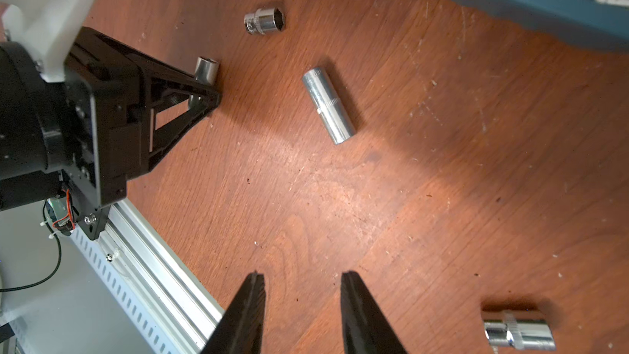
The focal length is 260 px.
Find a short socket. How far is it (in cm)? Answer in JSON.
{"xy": [266, 21], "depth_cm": 16.9}
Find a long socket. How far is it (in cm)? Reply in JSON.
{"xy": [329, 105], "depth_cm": 15.8}
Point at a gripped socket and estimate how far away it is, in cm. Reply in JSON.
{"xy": [206, 70], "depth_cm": 20.3}
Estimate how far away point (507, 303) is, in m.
0.147
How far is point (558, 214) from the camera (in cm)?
13.0
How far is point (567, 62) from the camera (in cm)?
12.0
